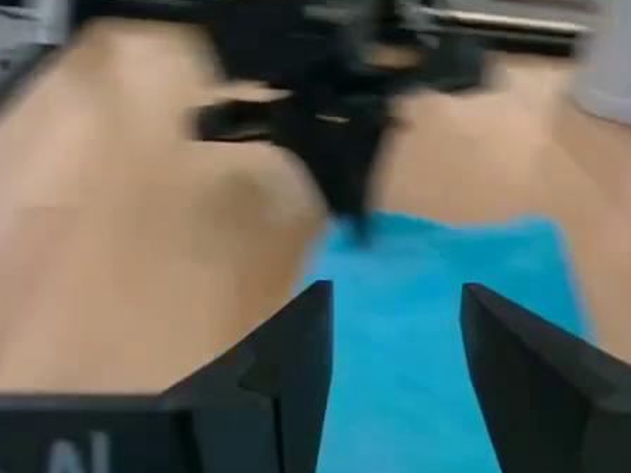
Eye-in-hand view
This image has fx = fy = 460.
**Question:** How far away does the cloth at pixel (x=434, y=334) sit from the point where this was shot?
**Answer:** 23.4 cm

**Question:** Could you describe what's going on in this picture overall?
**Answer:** Two dark gripper jaws reach in from the bottom edge over a light brown surface with a bright blue, cloth-like piece lying on it. Beyond it is a blurry black mechanical-looking shape, possibly another robot arm, pointing down towards the blue piece. The whole view is quite out of focus, with a pale grey object partly visible at the upper right.

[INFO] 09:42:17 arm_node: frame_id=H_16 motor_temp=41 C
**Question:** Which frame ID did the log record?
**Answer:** H_16

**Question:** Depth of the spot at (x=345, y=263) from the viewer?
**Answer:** 27.0 cm

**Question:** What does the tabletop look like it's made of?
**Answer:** Probably wood or wood laminate

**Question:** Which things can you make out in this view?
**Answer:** Blue cloth-like piece, black mechanical shape, dark gripper jaws, brown surface, pale grey object

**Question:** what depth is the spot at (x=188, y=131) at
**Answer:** 38.2 cm

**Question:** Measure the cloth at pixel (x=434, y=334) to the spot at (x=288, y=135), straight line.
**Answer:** 14.0 cm

